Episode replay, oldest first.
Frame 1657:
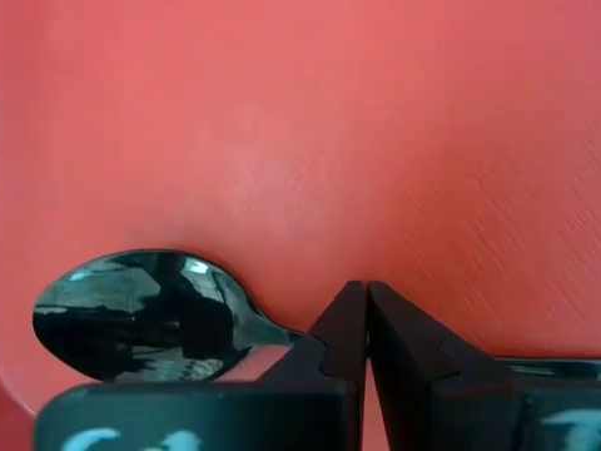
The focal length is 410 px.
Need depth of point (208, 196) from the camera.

11.7 centimeters

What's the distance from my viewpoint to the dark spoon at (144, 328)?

11.2 centimeters

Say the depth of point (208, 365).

11.2 centimeters

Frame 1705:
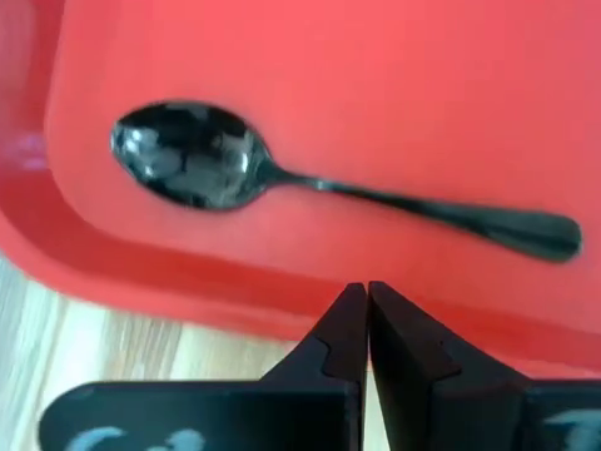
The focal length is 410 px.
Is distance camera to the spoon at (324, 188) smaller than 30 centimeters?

yes

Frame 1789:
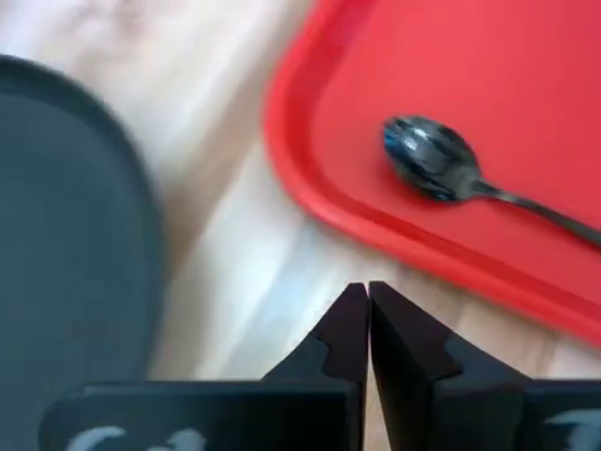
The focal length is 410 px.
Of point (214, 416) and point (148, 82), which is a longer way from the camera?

point (148, 82)

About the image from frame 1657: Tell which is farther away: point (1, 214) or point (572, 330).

point (1, 214)

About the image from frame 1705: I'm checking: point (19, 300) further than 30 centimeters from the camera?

no

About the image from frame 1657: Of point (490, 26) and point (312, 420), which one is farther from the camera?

point (490, 26)

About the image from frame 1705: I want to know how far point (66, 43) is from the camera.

16.9 centimeters

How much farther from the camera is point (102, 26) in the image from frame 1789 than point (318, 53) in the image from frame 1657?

14.9 centimeters

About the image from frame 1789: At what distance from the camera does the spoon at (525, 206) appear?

19.0 centimeters

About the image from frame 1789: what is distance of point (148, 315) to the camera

18.2 centimeters

